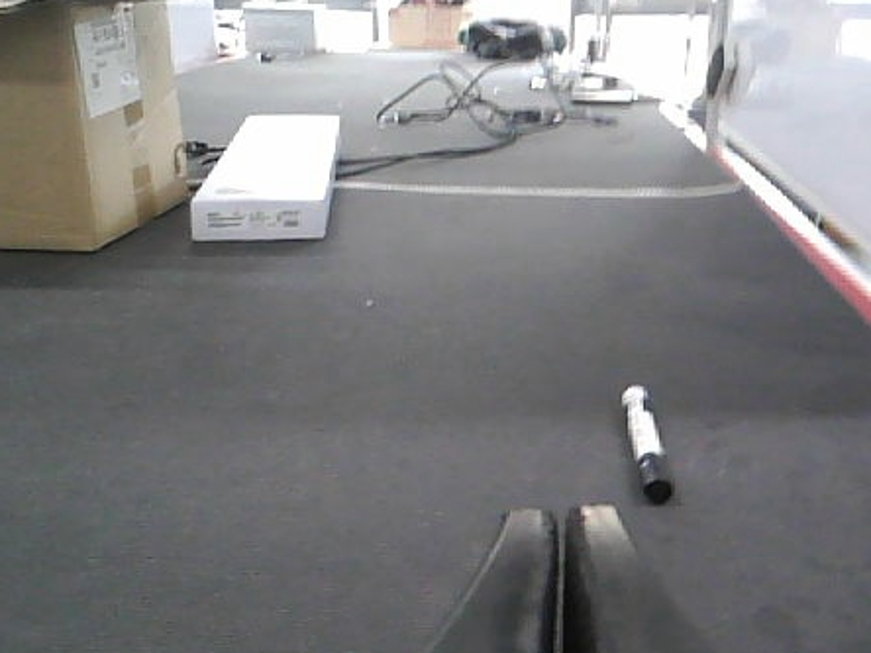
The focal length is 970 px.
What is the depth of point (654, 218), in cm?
120.4
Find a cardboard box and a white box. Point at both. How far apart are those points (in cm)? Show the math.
Cardboard box: pixel (55, 112), depth ~ 94.8 cm
White box: pixel (269, 187), depth ~ 110.0 cm
Difference across the image ~ 16.8 cm
Depth difference = 110.0 - 94.8 = 15.2 cm
Straight-line distance = sqrt(difference across the image**2 + depth difference**2) = sqrt(16.8**2 + 15.2**2) = 22.7 cm
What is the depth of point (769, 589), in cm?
49.9
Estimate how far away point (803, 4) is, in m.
1.282
